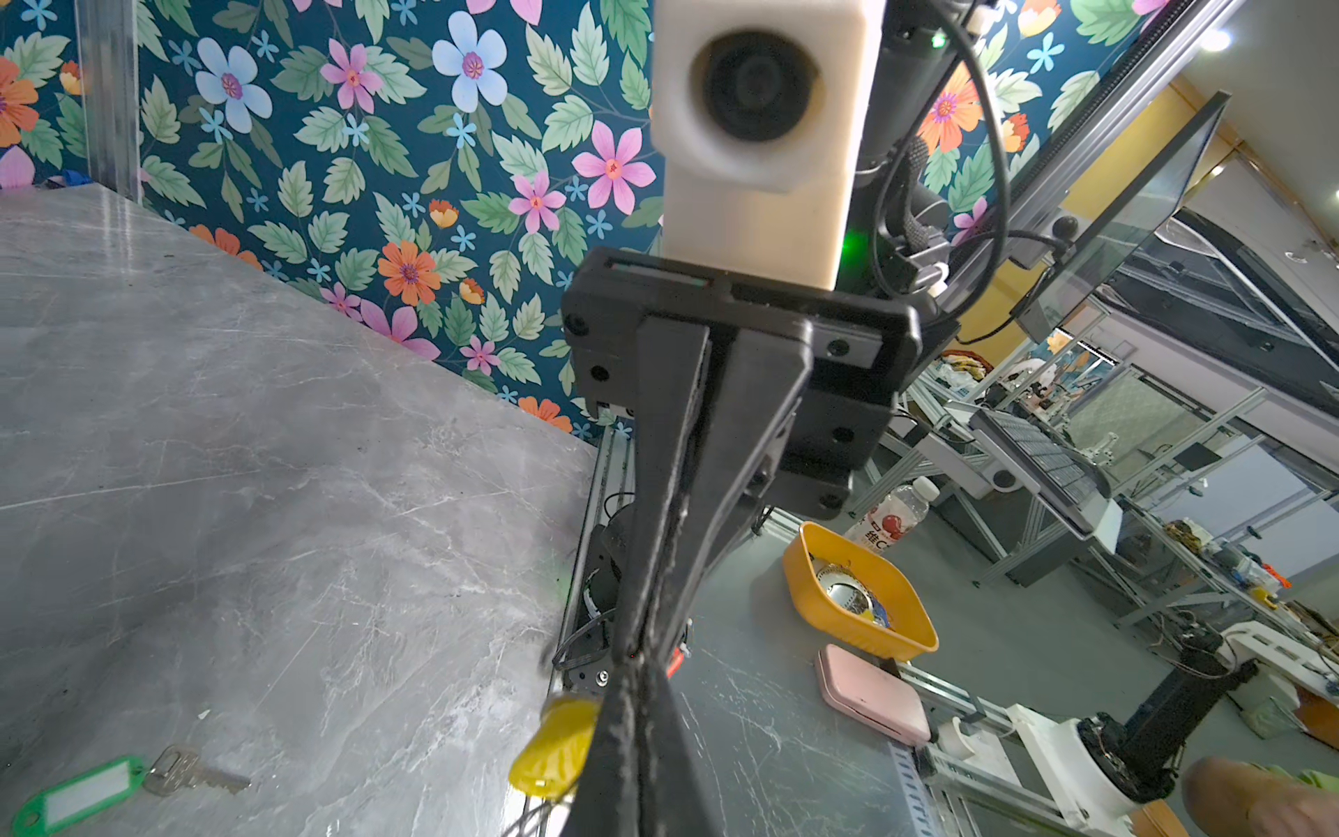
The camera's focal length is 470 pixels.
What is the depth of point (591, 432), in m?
0.796
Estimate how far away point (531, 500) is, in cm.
58.8
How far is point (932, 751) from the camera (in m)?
0.610
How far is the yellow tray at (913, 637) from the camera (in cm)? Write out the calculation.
Actual span ≈ 26.0 cm
Opposite edges: (783, 559), (937, 637)
Span in pixels = sqrt((937 - 783)^2 + (637 - 559)^2) = 173 px
Distance = focal length * actual span / span in pixels = 470 * 26.0 / 173 = 70.6 cm
